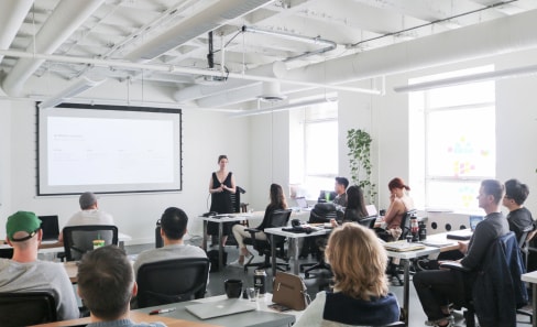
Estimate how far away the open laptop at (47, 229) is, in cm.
553.5
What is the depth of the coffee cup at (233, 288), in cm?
273.1
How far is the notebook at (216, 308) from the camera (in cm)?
252.5
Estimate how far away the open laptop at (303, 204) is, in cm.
881.2
